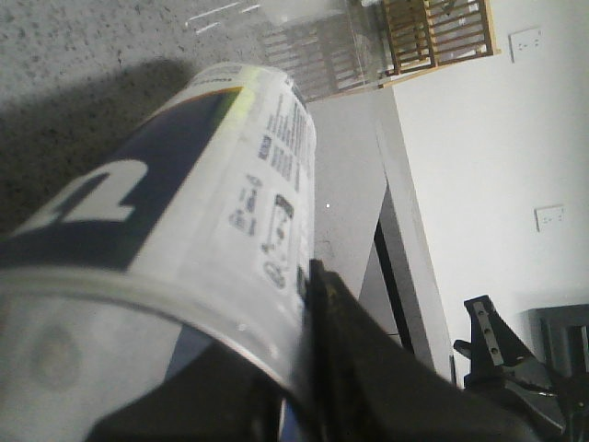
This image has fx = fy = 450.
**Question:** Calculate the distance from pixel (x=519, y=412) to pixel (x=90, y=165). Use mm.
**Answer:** roughly 290 mm

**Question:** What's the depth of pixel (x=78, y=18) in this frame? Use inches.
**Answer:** roughly 7.0 in

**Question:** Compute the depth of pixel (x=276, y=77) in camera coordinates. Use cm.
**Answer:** roughly 19.3 cm

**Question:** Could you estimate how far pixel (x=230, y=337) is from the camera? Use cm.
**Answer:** roughly 7.4 cm

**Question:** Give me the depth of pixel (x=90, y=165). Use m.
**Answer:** roughly 0.173 m

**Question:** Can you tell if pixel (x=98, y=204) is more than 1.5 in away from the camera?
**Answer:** yes

